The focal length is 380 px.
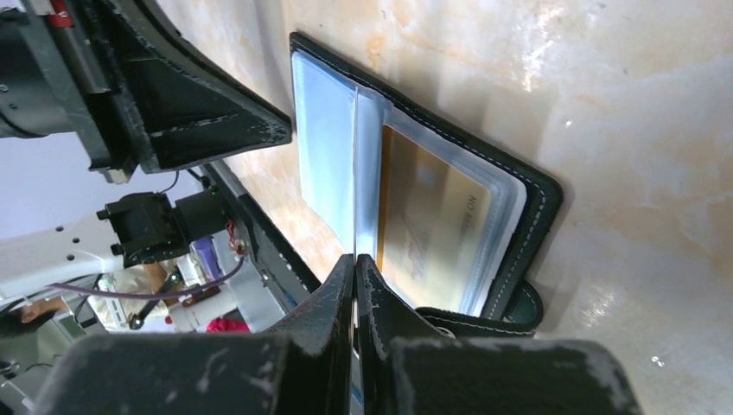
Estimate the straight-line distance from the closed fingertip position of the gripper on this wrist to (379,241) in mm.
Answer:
39

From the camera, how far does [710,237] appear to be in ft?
0.259

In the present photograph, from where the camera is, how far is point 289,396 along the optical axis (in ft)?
0.118

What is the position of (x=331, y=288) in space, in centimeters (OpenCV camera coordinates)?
(-1.0, 2.2, 10.5)

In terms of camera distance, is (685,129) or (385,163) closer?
(685,129)

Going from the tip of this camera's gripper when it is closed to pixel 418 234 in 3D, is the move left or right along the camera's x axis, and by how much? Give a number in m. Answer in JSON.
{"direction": "right", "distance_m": 0.026}

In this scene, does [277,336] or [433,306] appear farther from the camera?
[433,306]

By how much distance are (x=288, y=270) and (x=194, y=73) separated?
24.9 centimetres

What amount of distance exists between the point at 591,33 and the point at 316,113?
13.0 centimetres

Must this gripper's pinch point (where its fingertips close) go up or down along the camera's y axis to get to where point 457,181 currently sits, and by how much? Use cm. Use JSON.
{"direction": "up", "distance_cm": 3.0}

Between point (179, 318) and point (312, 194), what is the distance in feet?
2.960

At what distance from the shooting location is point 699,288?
0.276ft

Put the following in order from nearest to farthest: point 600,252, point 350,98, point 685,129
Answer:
1. point 685,129
2. point 600,252
3. point 350,98

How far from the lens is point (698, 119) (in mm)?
73

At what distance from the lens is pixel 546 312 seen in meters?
0.124

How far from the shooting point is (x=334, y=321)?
0.272ft

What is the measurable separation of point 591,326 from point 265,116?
0.631 feet

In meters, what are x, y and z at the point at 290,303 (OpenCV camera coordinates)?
(-0.087, 0.106, 0.428)

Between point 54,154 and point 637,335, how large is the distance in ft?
2.781

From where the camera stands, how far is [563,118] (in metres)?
0.096

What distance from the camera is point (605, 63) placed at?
0.273 feet

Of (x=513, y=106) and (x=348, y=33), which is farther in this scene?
(x=348, y=33)

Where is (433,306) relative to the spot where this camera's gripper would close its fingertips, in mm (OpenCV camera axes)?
(34, 23, 22)

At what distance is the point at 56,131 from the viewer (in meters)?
0.197

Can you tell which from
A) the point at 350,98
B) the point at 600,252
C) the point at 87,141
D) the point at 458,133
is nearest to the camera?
the point at 600,252

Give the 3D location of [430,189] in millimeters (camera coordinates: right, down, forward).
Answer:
(24, -8, 142)

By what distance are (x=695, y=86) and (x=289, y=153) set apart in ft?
0.768
